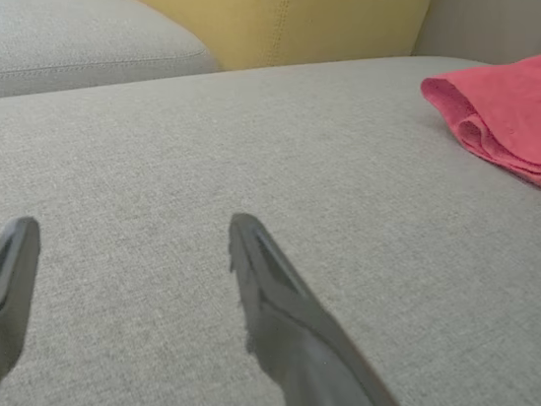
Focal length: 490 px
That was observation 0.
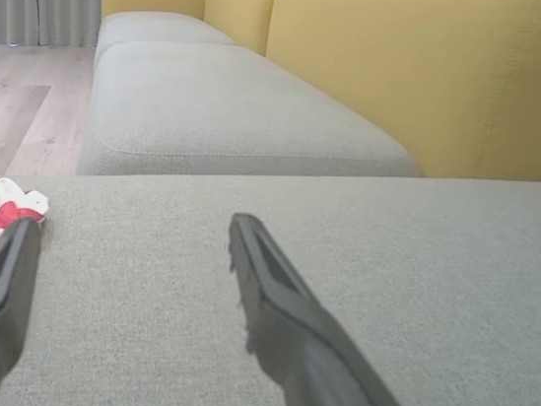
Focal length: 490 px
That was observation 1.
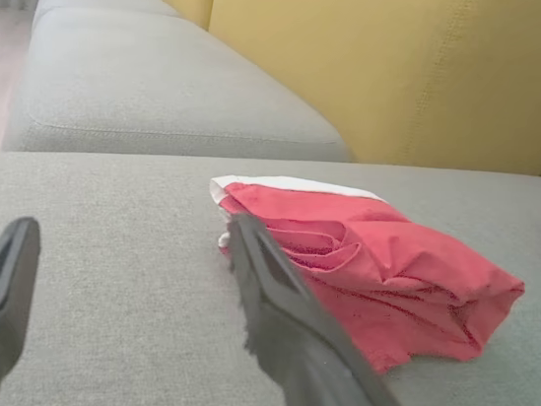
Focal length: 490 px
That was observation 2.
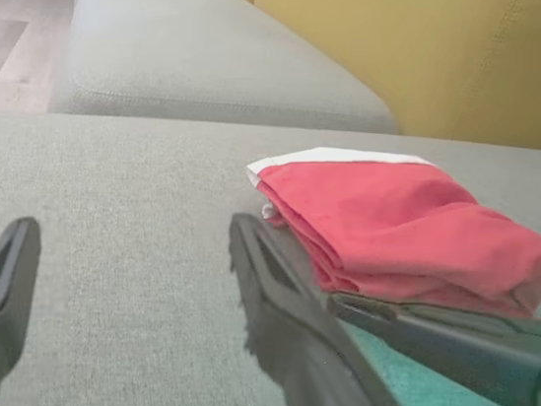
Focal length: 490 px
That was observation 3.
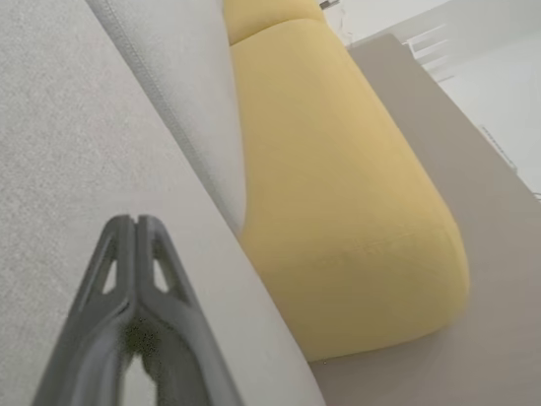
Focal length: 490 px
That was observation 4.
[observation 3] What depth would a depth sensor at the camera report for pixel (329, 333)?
about 8.0 centimeters
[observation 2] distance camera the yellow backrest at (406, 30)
about 80.4 centimeters
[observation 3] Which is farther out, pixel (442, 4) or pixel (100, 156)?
pixel (442, 4)
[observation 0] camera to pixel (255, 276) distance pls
about 8.9 centimeters
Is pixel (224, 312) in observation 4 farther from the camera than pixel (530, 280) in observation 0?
yes
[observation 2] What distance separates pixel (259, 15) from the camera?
about 126.9 centimeters
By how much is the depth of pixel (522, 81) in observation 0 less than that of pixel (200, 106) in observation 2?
38.1 centimeters
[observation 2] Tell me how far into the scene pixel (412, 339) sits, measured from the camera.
about 32.3 centimeters
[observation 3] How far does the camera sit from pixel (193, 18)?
about 103.6 centimeters
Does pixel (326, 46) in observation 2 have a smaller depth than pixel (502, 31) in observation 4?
yes
